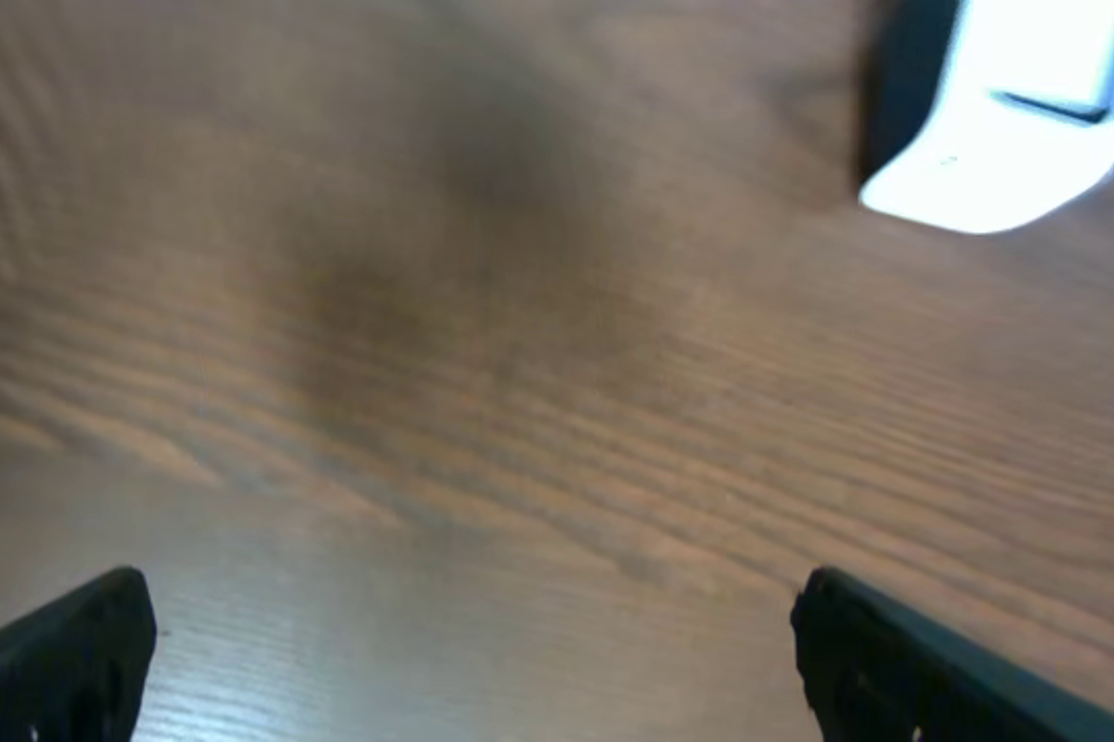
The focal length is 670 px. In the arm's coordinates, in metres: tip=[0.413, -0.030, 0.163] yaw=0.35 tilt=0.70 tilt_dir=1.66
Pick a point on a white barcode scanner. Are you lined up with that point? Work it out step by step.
White barcode scanner: pixel (995, 95)
Going straight down, the gripper lands at: (372, 551)
Offset right in the picture ≈ 0.253 m
Offset up in the picture ≈ 0.191 m
Picture right, in the arm's axes = (cos(yaw), sin(yaw)) = (cos(0.35), sin(0.35)) = (0.939, 0.343)
Picture up, in the arm's axes = (-sin(yaw), cos(yaw)) = (-0.343, 0.939)
Move = offset right · picture right + offset up · picture up = 0.253 · (0.939, 0.343) + 0.191 · (-0.343, 0.939) = (0.172, 0.266) m
Goal = tip + move = (0.413, -0.030) + (0.172, 0.266) = (0.585, 0.236) m
Length of the move = √(0.172² + 0.266²) = 0.317 m
Lined up (within 0.02 m)? 0.317 ≥ 0.02, so no
